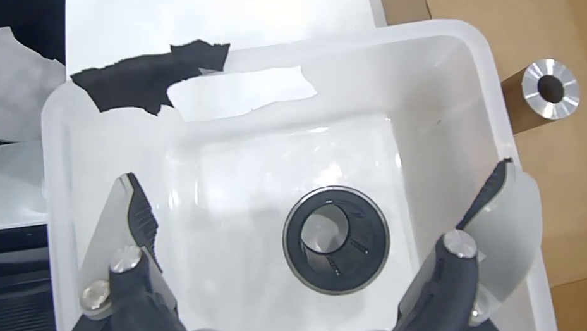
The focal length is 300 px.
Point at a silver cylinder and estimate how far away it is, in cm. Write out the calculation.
Pixel: (541, 93)
Opposite edges: (531, 64), (550, 121)
Size in pixels = √((550 − 531)² + (121 − 64)²) = 60 px
Actual size ≈ 3.6 cm
Depth = focal length × actual size / size in pixels = 300 × 3.6 / 60 = 18.0 cm
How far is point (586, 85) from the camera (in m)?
0.22
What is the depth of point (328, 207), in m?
0.15
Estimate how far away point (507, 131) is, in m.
0.12
